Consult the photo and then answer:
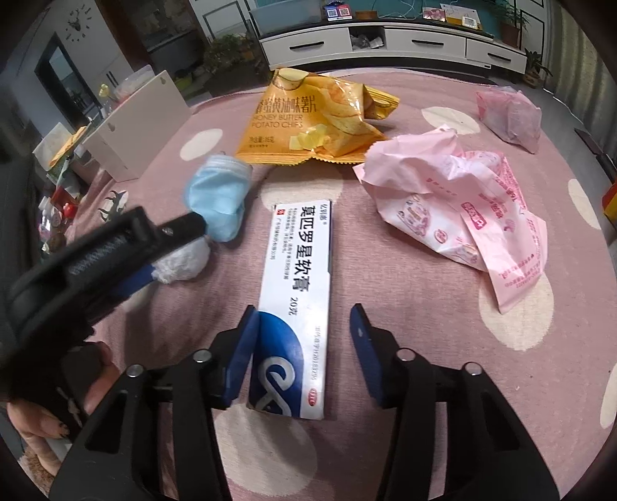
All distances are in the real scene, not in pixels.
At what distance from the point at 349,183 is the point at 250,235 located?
0.09 m

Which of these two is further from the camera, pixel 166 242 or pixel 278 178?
pixel 278 178

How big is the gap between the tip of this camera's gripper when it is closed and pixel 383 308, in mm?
45

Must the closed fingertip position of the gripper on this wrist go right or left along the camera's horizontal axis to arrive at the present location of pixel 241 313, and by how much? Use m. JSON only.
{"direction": "left", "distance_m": 0.044}

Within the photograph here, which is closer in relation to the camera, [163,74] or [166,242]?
[166,242]

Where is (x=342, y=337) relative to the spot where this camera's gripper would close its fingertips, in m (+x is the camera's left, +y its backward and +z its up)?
(-0.020, 0.000, -0.014)

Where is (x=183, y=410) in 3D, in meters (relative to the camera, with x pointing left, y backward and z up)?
(0.034, -0.049, -0.045)

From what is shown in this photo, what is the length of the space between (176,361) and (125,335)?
78 millimetres

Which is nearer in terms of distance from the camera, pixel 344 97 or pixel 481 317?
pixel 481 317

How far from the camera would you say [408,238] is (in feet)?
0.49

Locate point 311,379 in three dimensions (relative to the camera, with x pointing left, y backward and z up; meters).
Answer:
(-0.002, -0.105, -0.064)

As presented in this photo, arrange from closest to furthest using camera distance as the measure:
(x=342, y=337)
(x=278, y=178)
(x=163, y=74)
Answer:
(x=342, y=337) < (x=278, y=178) < (x=163, y=74)

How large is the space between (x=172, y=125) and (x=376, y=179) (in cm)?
41.2

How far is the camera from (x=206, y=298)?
6.49 inches

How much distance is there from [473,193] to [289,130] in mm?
143

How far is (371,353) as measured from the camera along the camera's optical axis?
3.29 inches

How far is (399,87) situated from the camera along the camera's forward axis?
0.26 metres

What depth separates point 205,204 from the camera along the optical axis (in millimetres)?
162

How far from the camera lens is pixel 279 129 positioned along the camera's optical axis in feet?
0.57

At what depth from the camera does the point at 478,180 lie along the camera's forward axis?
10.2 cm

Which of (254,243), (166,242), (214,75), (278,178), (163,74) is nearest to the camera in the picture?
(166,242)

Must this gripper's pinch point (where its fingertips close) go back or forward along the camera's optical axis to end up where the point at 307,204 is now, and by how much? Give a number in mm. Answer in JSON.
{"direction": "forward", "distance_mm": 26}

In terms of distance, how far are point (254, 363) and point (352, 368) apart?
5.4 centimetres

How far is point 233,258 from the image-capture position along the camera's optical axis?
17.6cm

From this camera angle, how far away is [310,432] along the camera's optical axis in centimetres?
10.5

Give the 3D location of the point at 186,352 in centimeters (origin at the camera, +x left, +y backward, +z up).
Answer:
(8.7, -14.6, -7.4)

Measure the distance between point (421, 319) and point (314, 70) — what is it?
1.83 m
